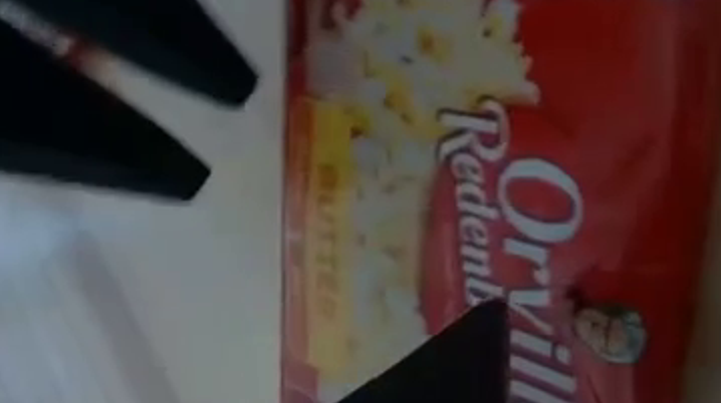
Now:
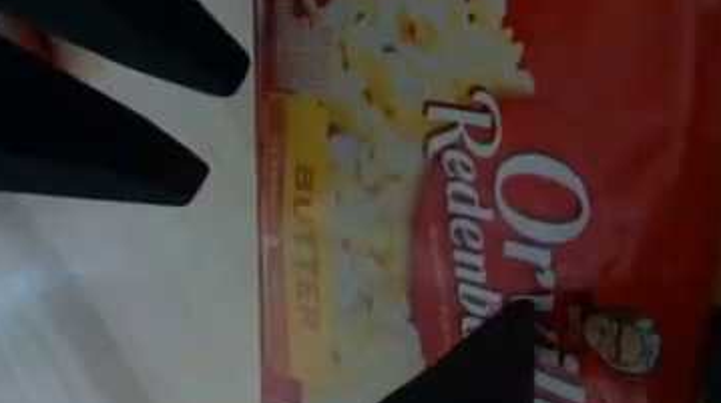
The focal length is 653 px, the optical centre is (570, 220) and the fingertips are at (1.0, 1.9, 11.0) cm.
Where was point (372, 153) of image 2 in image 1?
[389, 155]
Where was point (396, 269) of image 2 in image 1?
[408, 264]
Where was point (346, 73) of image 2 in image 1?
[368, 81]
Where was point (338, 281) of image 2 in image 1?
[354, 274]
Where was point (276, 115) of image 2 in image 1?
[304, 118]
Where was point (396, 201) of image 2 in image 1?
[410, 200]
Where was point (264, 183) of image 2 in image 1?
[289, 182]
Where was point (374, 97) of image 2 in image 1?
[393, 104]
